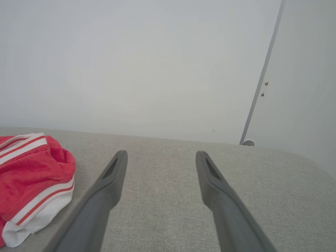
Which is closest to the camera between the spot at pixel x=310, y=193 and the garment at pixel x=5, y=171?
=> The garment at pixel x=5, y=171
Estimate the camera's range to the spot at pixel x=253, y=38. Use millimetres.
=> Approx. 482 mm
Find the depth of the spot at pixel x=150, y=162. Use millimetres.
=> Approx. 343 mm
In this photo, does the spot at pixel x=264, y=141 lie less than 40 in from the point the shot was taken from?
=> Yes
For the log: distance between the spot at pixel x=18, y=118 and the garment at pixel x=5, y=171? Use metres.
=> Approx. 0.592 m
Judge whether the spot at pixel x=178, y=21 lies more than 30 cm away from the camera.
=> Yes
